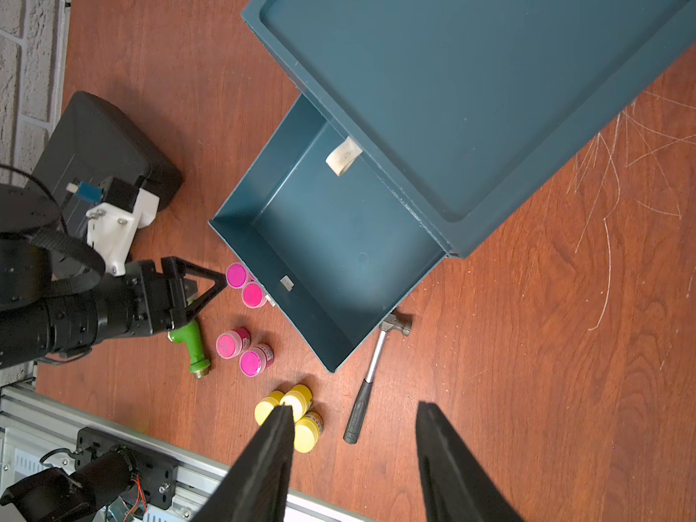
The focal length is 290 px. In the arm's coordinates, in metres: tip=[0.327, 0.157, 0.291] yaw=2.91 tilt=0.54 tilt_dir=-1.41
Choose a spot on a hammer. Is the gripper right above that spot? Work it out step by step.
Hammer: pixel (398, 323)
Where the gripper would land: (407, 306)
Gap right in the image: about -0.009 m
Gap up in the image: about -0.017 m
Image right, in the arm's axes = (cos(yaw), sin(yaw)) = (cos(2.91), sin(2.91)) = (-0.973, 0.230)
Image up, in the arm's axes = (-sin(yaw), cos(yaw)) = (-0.230, -0.973)
Move = gap right * image right + gap up * image up = -0.009 * (-0.973, 0.230) + (-0.017) * (-0.230, -0.973) = (0.013, 0.014) m
New position = tip + move = (0.327, 0.157) + (0.013, 0.014) = (0.340, 0.171) m
Length of the move = sqrt(0.013^2 + 0.014^2) = 0.019 m
Lined up (within 0.02 m)? 0.019 < 0.02, so yes
